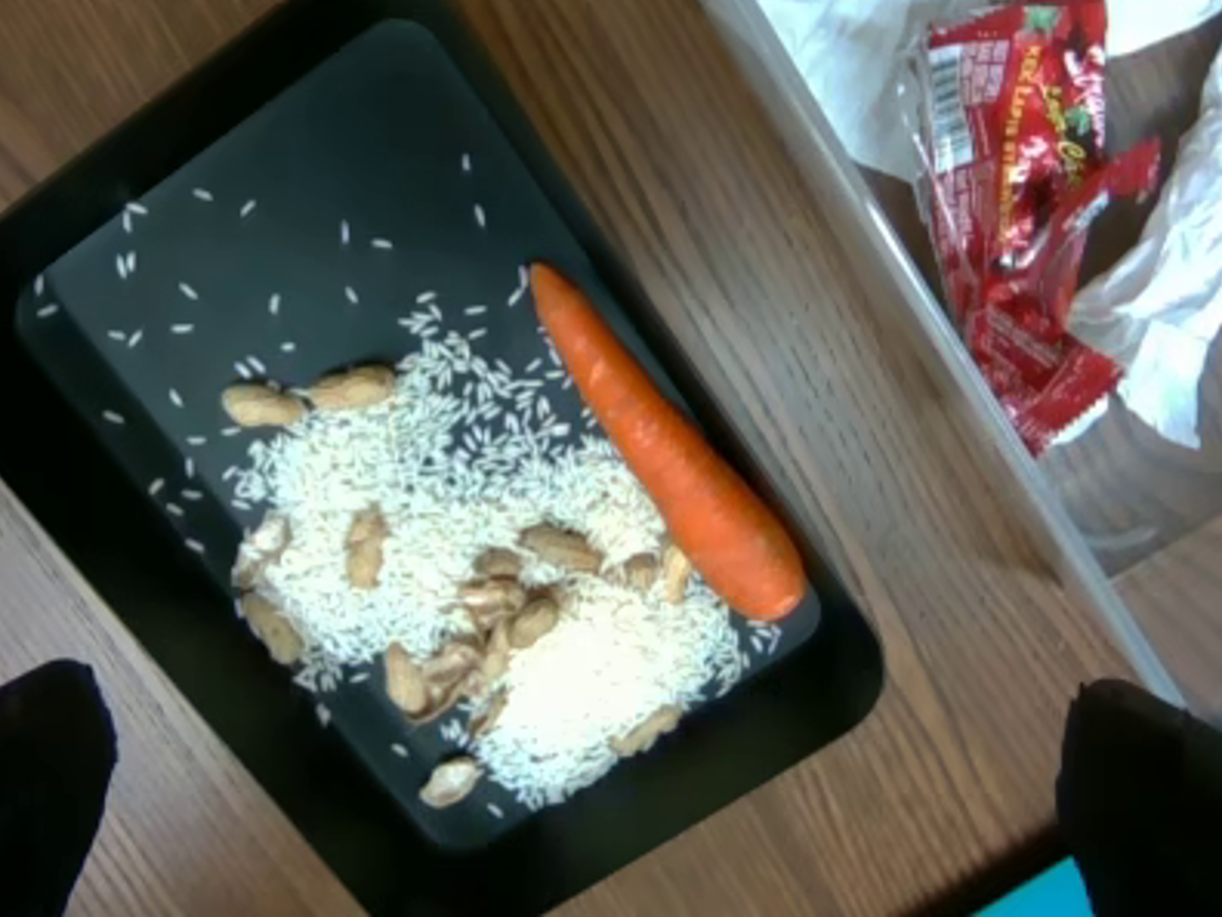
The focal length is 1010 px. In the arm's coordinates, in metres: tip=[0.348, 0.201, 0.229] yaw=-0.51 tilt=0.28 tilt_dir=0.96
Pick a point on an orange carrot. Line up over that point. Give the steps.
Orange carrot: pixel (665, 439)
Spot straight below the gripper: (567, 345)
Gap right in the picture: about 0.031 m
Gap up in the picture: about -0.029 m
Picture right, in the arm's axes = (cos(yaw), sin(yaw)) = (cos(-0.51), sin(-0.51)) = (0.873, -0.488)
Picture up, in the arm's axes = (-sin(yaw), cos(yaw)) = (0.488, 0.873)
Move = gap right * picture right + gap up * picture up = 0.031 * (0.873, -0.488) + (-0.029) * (0.488, 0.873) = (0.013, -0.040) m
Goal = tip + move = (0.348, 0.201) + (0.013, -0.040) = (0.361, 0.161) m
Distance to move = sqrt(0.013^2 + (-0.040)^2) = 0.042 m
Already lined up (within 0.02 m)? 0.042 >= 0.02, so no
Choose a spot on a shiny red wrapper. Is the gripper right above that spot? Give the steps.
Shiny red wrapper: pixel (1026, 177)
Spot straight below the gripper: (567, 345)
Gap right in the picture: about 0.134 m
Gap up in the picture: about 0.053 m
Picture right, in the arm's axes = (cos(yaw), sin(yaw)) = (cos(-0.51), sin(-0.51)) = (0.873, -0.488)
Picture up, in the arm's axes = (-sin(yaw), cos(yaw)) = (0.488, 0.873)
Move = gap right * picture right + gap up * picture up = 0.134 * (0.873, -0.488) + 0.053 * (0.488, 0.873) = (0.143, -0.019) m
Goal = tip + move = (0.348, 0.201) + (0.143, -0.019) = (0.491, 0.182) m
Distance to move = sqrt(0.143^2 + (-0.019)^2) = 0.144 m
Lined up (within 0.02 m)? 0.144 >= 0.02, so no
